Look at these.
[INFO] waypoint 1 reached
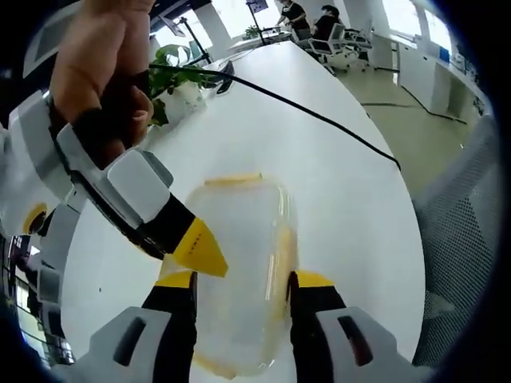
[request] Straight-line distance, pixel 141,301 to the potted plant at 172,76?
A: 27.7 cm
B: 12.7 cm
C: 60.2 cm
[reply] C
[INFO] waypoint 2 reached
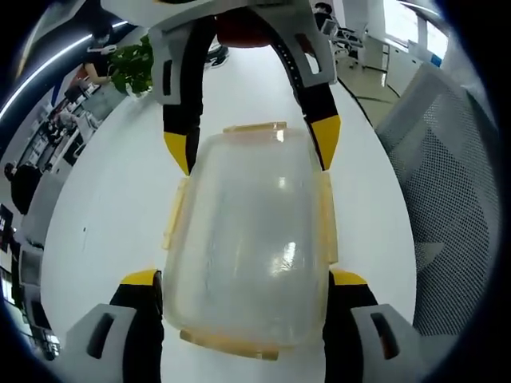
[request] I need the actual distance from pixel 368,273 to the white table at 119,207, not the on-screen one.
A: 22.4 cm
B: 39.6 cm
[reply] B
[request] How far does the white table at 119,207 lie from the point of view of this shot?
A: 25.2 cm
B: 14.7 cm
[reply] A
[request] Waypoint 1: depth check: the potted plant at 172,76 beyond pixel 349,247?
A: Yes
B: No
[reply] A
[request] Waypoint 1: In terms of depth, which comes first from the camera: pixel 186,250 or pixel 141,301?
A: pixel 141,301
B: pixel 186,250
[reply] B
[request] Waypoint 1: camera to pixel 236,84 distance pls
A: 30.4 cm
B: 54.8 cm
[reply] B
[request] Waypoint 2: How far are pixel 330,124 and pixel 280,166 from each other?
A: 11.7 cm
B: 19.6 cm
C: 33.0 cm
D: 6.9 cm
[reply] D
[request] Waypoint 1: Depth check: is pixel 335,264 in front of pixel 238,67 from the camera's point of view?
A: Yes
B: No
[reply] A
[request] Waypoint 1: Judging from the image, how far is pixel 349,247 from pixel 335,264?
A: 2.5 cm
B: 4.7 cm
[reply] A
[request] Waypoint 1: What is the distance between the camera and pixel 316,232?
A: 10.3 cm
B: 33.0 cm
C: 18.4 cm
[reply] C
